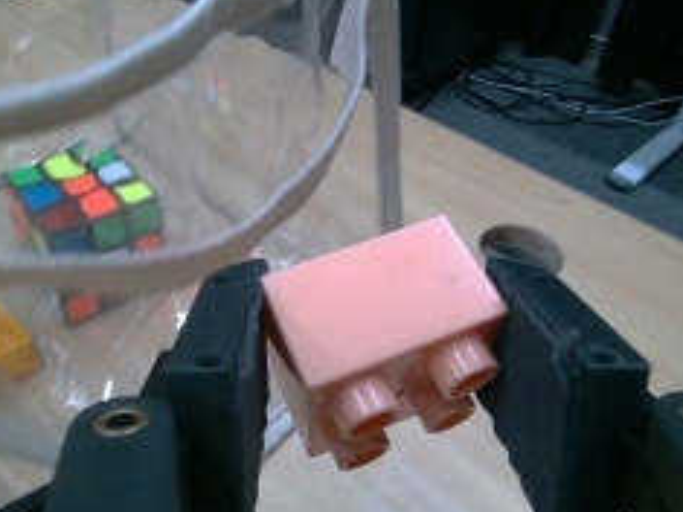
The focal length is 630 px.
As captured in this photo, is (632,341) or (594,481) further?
(632,341)

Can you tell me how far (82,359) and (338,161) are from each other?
0.714 ft

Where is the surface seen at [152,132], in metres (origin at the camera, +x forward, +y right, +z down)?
(0.438, -0.132, -0.086)

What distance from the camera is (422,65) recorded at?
172.4 cm

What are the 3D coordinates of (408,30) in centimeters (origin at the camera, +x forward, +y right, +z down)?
(165.3, 17.2, -58.4)

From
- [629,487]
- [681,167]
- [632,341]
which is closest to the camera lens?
[629,487]

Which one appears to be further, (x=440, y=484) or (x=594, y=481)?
(x=440, y=484)

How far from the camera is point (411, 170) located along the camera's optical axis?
0.435 meters

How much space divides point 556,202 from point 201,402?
0.392 metres

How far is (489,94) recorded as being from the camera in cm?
190.6

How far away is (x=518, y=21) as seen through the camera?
6.905ft

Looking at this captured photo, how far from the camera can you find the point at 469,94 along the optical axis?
1896 millimetres

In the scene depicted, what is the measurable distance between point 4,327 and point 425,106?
1.646 metres

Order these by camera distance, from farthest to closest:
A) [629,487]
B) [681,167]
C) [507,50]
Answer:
[507,50] > [681,167] > [629,487]

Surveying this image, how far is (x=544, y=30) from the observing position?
83.18 inches

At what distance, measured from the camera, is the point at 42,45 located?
534 mm

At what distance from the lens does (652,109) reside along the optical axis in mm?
1872

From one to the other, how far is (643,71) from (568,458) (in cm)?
217.4

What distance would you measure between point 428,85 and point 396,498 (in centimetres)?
169.1

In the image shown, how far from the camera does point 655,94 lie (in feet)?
6.408

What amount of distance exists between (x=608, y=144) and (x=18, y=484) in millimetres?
1775

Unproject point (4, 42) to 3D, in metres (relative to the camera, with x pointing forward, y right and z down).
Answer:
(0.532, -0.289, -0.183)

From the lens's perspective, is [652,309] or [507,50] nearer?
[652,309]
